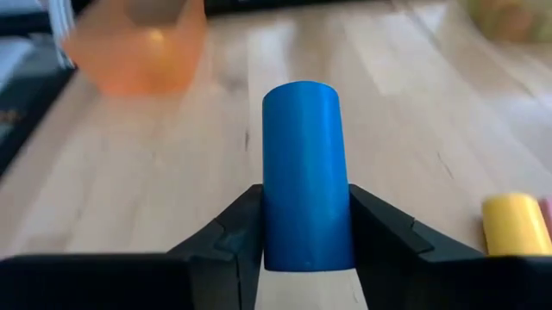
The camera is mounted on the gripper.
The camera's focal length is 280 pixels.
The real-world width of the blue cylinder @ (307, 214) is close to 2.8 cm.
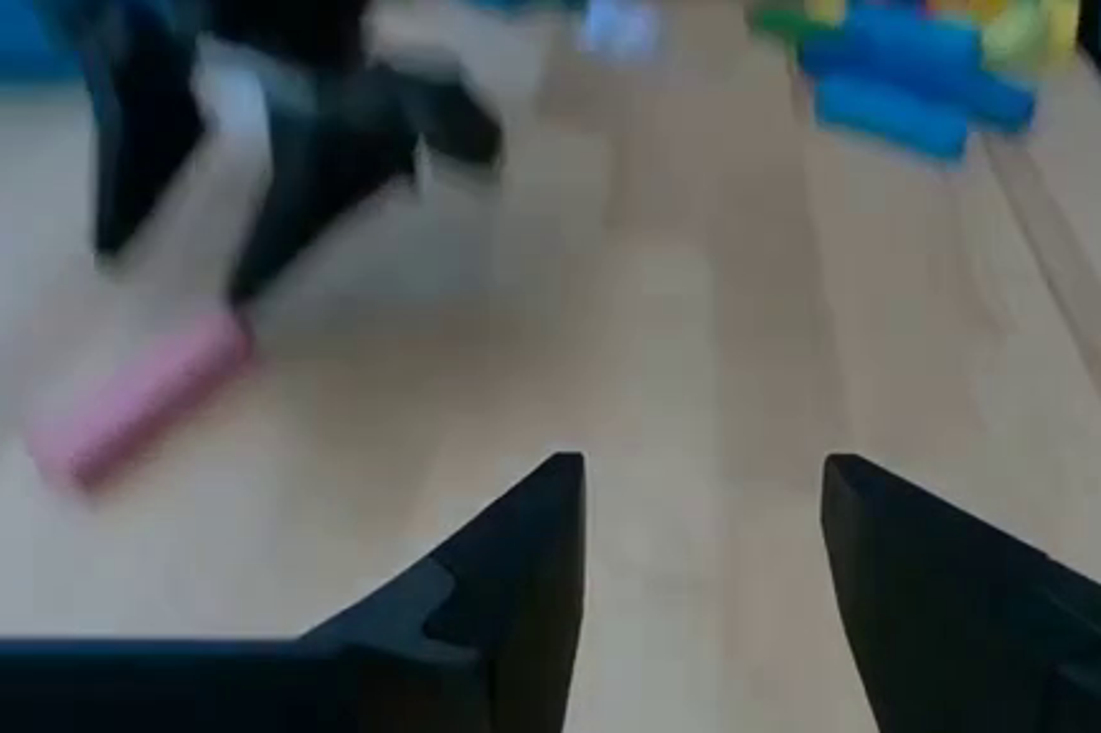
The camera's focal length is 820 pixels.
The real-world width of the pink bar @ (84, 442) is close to 2.4 cm.
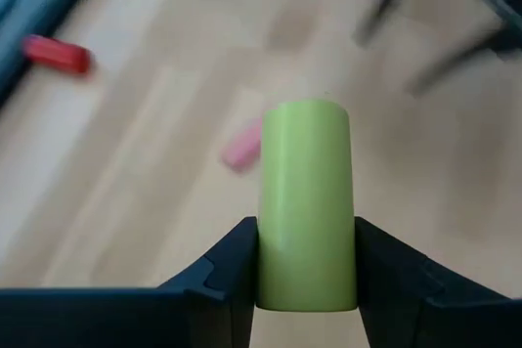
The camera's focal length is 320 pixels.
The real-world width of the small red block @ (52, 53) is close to 3.0 cm.
